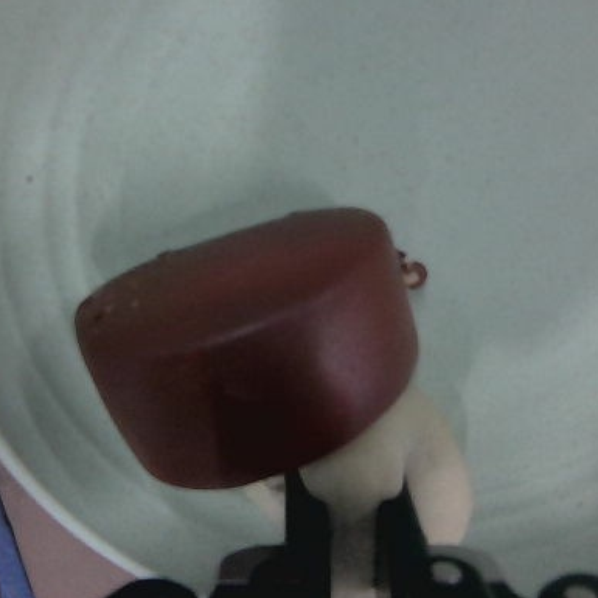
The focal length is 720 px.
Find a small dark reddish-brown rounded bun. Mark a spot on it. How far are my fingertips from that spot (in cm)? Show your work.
Where the fingertips would meet: pixel (344, 516), depth ≈ 16.0 cm
Small dark reddish-brown rounded bun: pixel (247, 350), depth ≈ 11.7 cm
Ahead = object depth - fingertip depth = 11.7 - 16.0 = -4.3 cm
Right of the fingertips ≈ -1.9 cm
Down from the fingertips ≈ -4.3 cm
Straight-line distance = sqrt(ahead^2 + right^2 + down^2) = sqrt((-4.3)^2 + (-1.9)^2 + (-4.3)^2) = 6.4 cm
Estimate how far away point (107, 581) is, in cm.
20.0
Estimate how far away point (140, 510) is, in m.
0.16
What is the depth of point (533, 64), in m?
0.14
